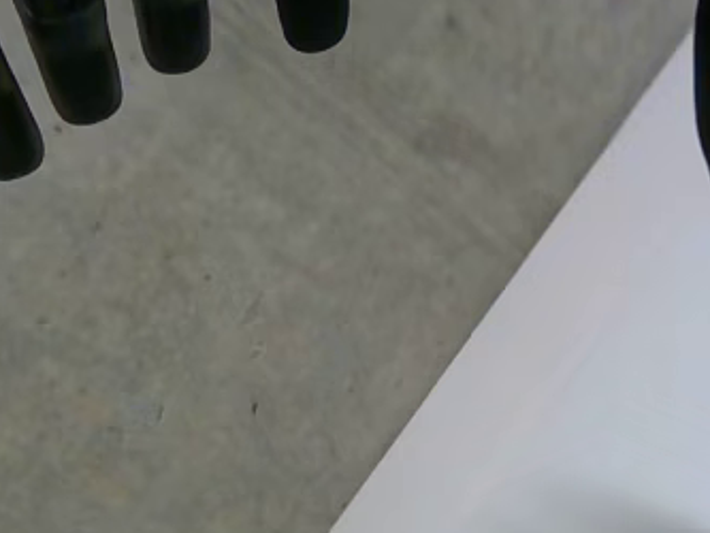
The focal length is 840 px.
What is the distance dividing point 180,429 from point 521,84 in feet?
1.172

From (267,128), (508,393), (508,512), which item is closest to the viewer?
(508,512)

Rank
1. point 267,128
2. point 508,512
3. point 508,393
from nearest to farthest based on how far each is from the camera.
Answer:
1. point 508,512
2. point 508,393
3. point 267,128

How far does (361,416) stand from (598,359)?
0.216m

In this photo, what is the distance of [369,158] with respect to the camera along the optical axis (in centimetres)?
61.5

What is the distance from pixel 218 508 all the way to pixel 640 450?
32.7cm

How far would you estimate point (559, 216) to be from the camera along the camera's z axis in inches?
25.34

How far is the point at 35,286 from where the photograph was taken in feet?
1.815

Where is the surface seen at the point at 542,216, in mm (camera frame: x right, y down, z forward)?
(143, -37, 650)

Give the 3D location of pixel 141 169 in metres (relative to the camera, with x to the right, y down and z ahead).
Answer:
(-0.144, -0.064, 0.573)

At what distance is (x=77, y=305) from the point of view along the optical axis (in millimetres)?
560

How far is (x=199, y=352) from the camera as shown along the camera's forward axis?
581 millimetres

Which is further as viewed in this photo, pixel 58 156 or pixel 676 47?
pixel 676 47

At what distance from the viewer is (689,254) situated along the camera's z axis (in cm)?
44.3

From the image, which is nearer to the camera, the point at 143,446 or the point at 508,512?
the point at 508,512

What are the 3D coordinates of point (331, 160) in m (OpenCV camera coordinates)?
(-0.017, -0.074, 0.608)

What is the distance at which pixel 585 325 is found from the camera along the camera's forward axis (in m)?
0.487

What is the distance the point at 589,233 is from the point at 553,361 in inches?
4.79

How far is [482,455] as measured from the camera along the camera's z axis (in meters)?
0.479

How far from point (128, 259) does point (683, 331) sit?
0.355 metres

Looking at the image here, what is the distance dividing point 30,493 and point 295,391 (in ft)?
0.638

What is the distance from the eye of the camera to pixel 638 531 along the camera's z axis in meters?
0.327
